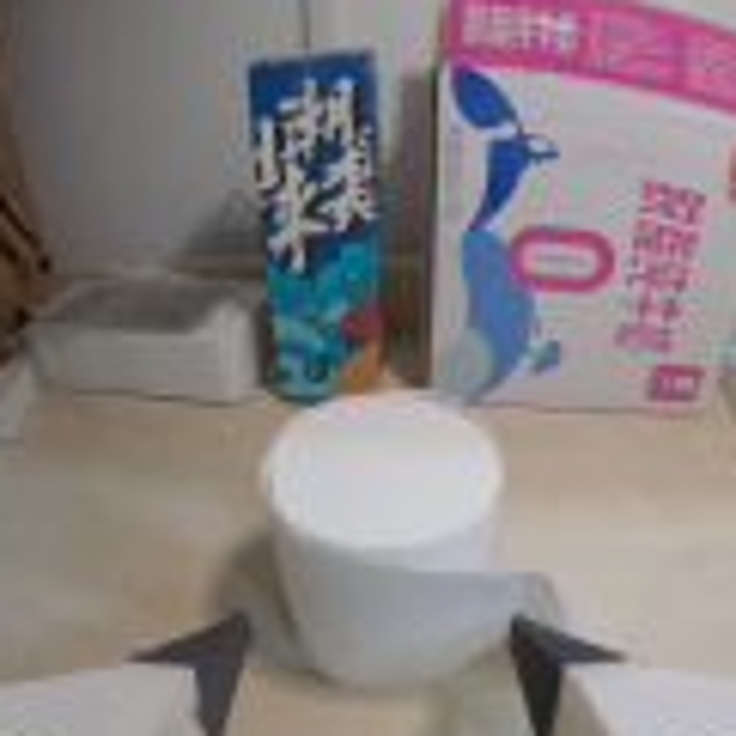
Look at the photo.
> How far from point (264, 714) is point (611, 155) (cm)?
Looks like 33.7cm.
> Given point (440, 556) and point (124, 258), return the one closer to the camera.
Closer: point (440, 556)
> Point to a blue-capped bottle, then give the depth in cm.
I can't see the blue-capped bottle here.
> How far into the scene is the tall blue carton, counting from the camera (cm)?
About 30.5cm.
> Give the pixel coordinates of a pale wooden desk.
(51, 562)
